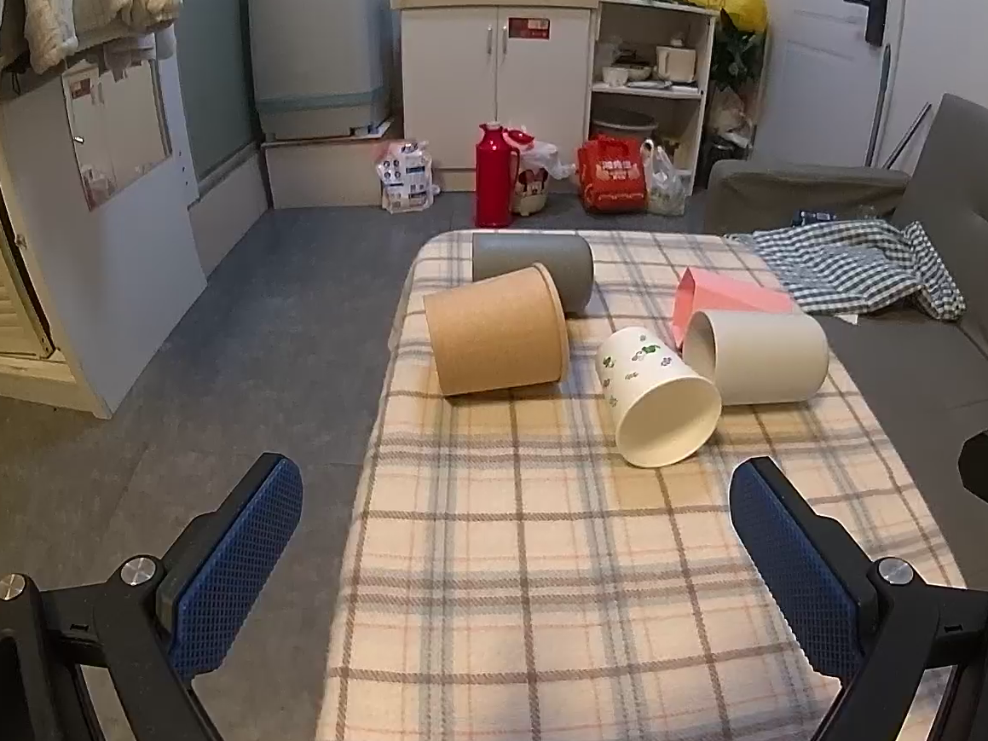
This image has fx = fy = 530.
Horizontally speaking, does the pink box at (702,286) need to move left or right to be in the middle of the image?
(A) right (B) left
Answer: B
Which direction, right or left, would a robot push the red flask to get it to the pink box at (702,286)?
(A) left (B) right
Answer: B
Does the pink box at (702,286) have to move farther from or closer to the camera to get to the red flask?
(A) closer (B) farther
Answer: B
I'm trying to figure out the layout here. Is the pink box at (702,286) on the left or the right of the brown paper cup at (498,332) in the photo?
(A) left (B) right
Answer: B
